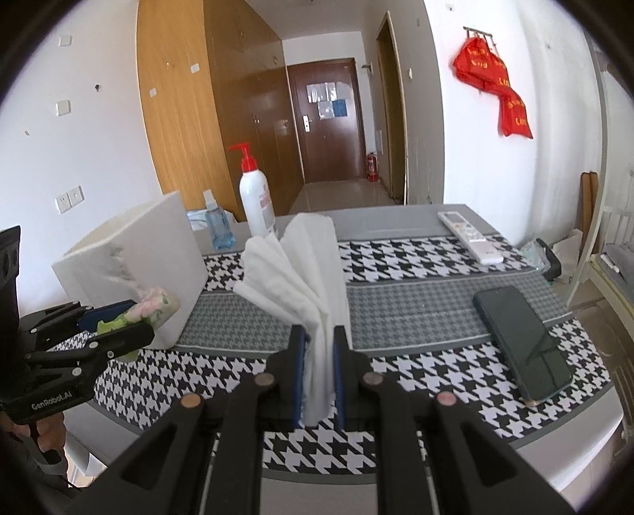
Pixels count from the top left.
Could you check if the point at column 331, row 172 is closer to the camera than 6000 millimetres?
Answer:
Yes
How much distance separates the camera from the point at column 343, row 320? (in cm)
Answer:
13.1 centimetres
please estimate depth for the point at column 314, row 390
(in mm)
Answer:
107 millimetres
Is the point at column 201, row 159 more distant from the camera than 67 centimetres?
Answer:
Yes
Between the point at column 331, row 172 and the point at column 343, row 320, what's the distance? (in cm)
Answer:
389.4 centimetres
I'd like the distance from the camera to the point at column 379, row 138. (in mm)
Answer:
2862 millimetres
